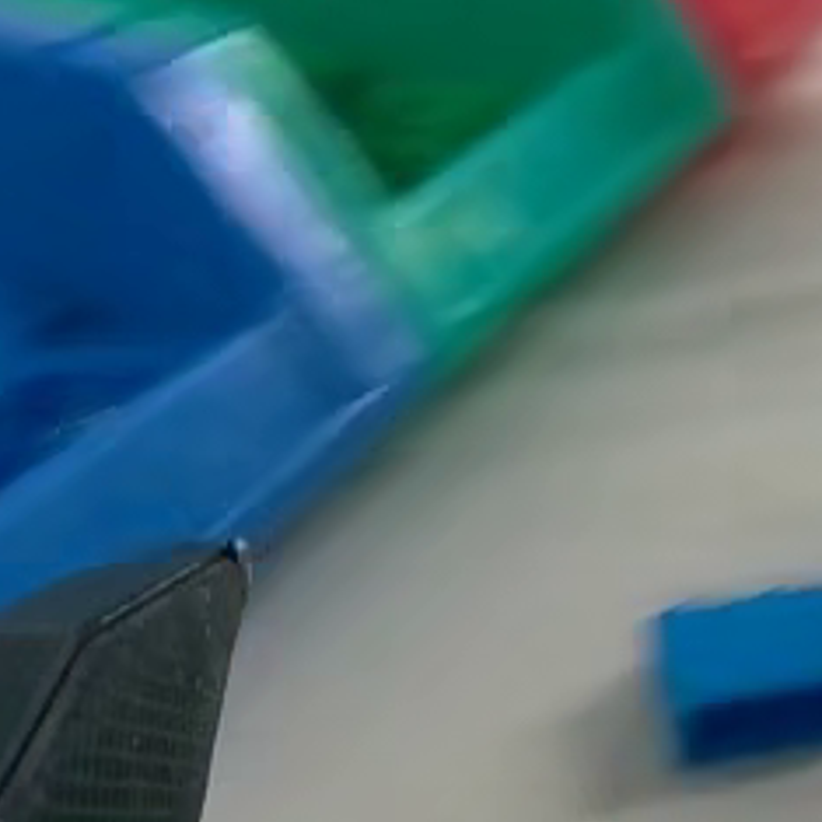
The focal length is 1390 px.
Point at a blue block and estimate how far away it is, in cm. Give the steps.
Position in the image: (771, 673)
Opposite edges: (757, 596), (780, 748)
Size in pixels = sqrt((780 - 757)**2 + (748 - 596)**2) = 154 px
True size ~ 2.3 cm
Distance from the camera = focal length * true size / size in pixels = 1390 * 2.3 / 154 = 20.8 cm
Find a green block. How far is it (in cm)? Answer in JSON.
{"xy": [529, 113], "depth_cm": 27.2}
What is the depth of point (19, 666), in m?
0.073
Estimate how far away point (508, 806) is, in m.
0.203
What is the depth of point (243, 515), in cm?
20.2
